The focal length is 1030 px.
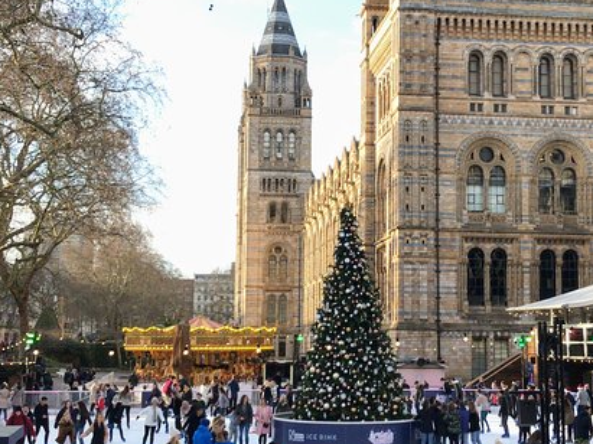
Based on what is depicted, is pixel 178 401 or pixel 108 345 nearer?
pixel 178 401

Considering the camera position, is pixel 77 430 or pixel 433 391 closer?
pixel 77 430

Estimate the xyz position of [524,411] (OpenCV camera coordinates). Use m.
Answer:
(5.64, 4.70, 25.48)

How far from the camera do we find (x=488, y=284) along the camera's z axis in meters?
46.4

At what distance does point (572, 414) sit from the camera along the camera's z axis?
2631 centimetres

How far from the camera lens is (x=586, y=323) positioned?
124ft

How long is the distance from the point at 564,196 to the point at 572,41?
7.30 metres

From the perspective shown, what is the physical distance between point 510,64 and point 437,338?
515 inches

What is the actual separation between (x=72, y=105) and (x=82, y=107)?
1404 millimetres

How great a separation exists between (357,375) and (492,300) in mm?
22690

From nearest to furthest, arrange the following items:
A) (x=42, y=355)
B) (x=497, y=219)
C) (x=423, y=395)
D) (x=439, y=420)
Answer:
1. (x=439, y=420)
2. (x=423, y=395)
3. (x=497, y=219)
4. (x=42, y=355)

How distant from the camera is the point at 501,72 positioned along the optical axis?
47.7 meters

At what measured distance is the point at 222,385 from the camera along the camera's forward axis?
38.3 metres

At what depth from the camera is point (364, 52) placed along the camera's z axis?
58.8 m

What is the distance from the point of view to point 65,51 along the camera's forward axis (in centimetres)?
3312

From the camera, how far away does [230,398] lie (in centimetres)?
3341

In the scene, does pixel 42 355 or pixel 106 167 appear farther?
pixel 42 355

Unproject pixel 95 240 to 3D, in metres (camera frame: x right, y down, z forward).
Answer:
(-10.25, 0.92, 53.37)

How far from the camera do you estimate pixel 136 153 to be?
137ft

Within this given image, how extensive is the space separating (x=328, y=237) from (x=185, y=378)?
28758 mm

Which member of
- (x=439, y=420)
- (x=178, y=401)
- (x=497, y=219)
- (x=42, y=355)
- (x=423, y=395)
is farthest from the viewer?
(x=42, y=355)

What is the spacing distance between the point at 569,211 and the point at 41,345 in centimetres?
3634

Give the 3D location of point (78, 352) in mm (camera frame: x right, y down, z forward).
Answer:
(-14772, 8859, 70912)
